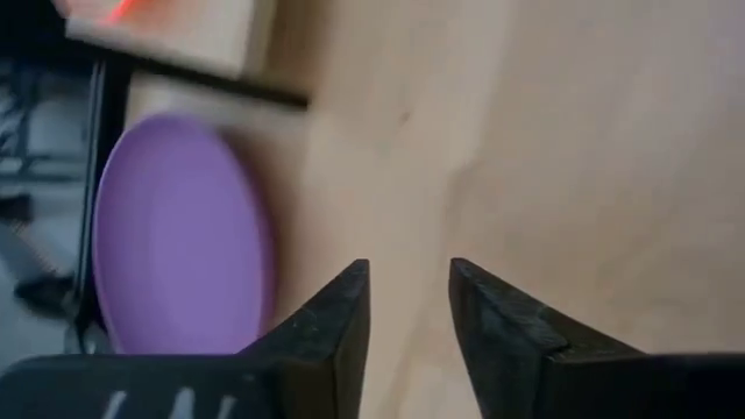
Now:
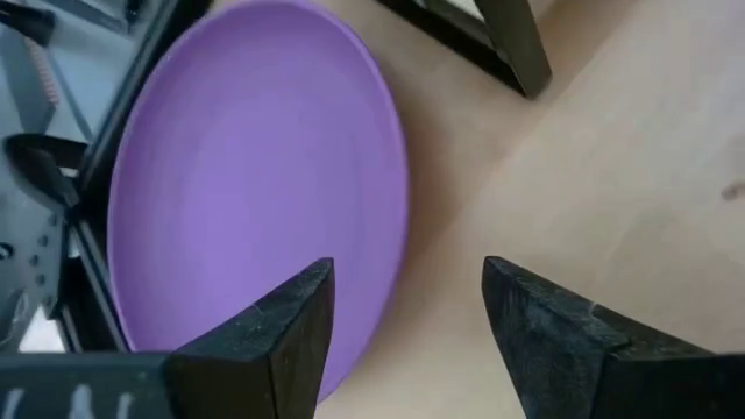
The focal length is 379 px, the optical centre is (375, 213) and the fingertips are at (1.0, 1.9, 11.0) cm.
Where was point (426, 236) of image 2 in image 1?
[284, 228]
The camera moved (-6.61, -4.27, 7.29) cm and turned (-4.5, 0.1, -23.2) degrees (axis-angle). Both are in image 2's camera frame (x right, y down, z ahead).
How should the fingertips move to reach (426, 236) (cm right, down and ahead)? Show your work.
Same point in image 1: (284, 228)
Lens distortion: small
With the camera's turn undone = (284, 228) rotated by (4.5, -0.1, 23.2) degrees = (290, 162)
Parallax in x = 290 - 426 = -136 px
Pixels from centre = 290 - 375 = -85 px
Depth = (focal length · move right - pixels from centre · move ahead) / parallax = (379 · (-6.61) - (-85) · 7.29) / (-136) = (-2505.19 - (-619.65)) / (-136) = -1885.54 / (-136) = 13.9 cm
Right of the camera = (x - centre x) · depth / focal length = (426 - 375) · 13.9 / 379 = 1.9 cm
Down from the camera = (y - centre y) · depth / focal length = (236 - 213) · 13.9 / 379 = 0.8 cm
From the fingertips = (right, down, depth) - fingertips = (1.9, 0.8, 13.9) - (1.0, 1.9, 11.0) = (0.9, -1.1, 2.9) cm
Is that point where the fingertips would close? no
